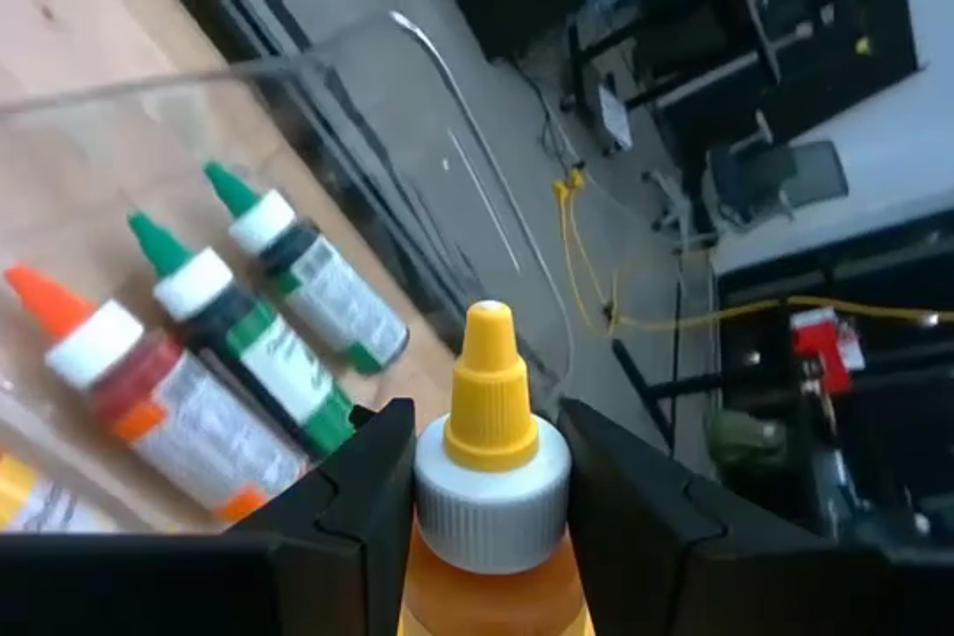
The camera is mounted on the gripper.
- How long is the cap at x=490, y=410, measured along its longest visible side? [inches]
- 1.6 in, roughly.
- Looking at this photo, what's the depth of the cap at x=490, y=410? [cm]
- Close to 8.5 cm.
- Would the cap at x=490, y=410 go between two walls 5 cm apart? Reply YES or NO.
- YES
